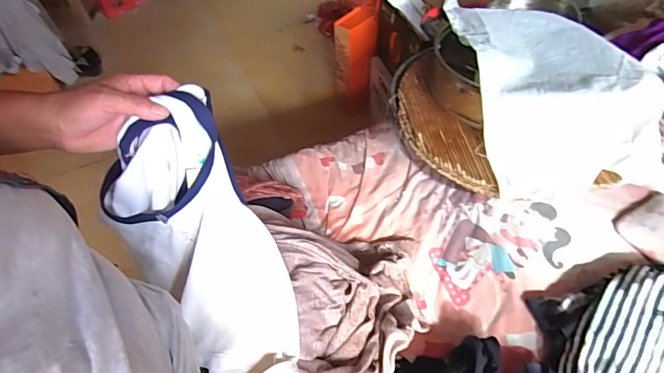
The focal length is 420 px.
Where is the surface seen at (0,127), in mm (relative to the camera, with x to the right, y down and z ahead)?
(-313, -56, 369)

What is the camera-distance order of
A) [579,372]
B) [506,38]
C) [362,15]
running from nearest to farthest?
[579,372], [506,38], [362,15]

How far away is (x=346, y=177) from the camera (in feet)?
3.462

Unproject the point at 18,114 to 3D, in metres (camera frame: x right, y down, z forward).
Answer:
(-0.296, -0.068, 0.370)

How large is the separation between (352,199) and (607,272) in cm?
52.7

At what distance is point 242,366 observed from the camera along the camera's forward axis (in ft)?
1.916

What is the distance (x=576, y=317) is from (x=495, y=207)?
0.927 ft

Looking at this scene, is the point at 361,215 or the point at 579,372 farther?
the point at 361,215

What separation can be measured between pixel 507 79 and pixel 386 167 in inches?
13.73

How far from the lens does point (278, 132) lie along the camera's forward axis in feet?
6.175

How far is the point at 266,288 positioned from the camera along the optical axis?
0.606 m

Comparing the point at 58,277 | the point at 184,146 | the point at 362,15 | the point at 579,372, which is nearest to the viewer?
the point at 58,277

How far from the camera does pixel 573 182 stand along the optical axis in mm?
781

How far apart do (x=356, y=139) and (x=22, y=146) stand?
0.848 m

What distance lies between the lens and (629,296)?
76.8 cm

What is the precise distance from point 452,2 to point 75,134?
2.991 feet

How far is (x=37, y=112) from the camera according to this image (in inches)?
14.69

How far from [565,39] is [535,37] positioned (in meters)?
0.056

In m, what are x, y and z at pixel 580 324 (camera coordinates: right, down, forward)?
(0.420, 0.234, 0.744)

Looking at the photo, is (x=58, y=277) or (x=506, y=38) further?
(x=506, y=38)

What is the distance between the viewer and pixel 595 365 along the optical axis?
2.300 ft

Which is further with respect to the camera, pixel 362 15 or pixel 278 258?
pixel 362 15

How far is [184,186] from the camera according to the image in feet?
1.548
